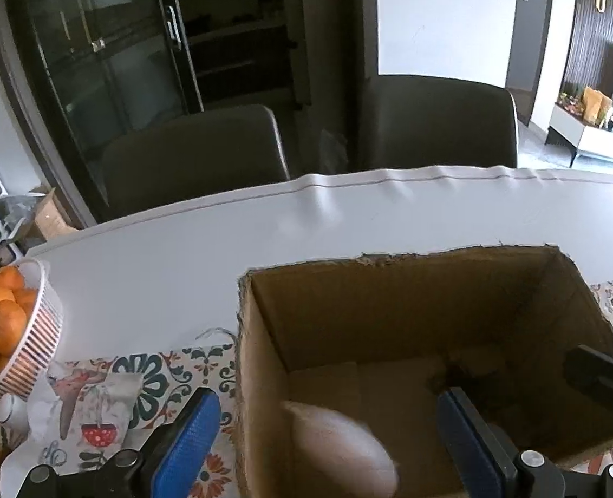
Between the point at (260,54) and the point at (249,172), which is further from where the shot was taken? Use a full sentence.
Between the point at (249,172) and the point at (260,54), the one lying at greater depth is the point at (260,54).
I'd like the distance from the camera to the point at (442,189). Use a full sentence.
The estimated depth of the point at (442,189) from the camera is 20.0 inches.
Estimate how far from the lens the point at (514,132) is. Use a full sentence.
The range from the camera to the point at (514,132) is 25.7 inches.
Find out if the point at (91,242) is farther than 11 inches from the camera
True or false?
True.
